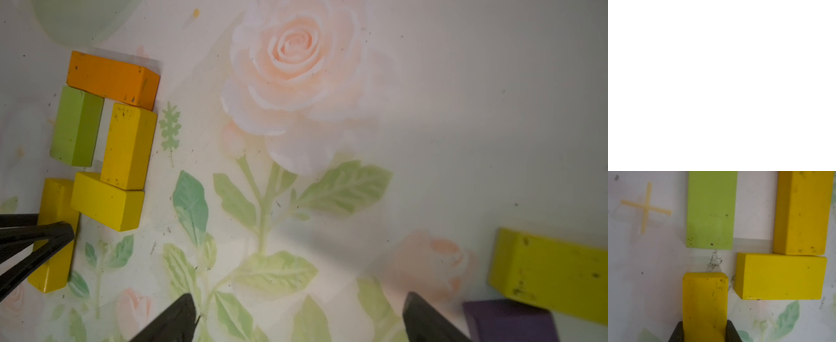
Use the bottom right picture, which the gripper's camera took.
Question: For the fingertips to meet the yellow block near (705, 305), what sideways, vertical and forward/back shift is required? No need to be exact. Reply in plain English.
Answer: To land the fingertips on the yellow block near (705, 305), translate the gripper 0 cm left, 3 cm up and 0 cm back.

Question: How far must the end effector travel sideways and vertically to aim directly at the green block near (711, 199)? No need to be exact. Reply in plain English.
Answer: The alignment correction needed for the green block near (711, 199) in the gripper's frame is 0 cm right and 8 cm up.

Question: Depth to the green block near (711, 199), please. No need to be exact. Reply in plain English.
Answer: Relative to the camera, the green block near (711, 199) sits at a depth of 8 cm.

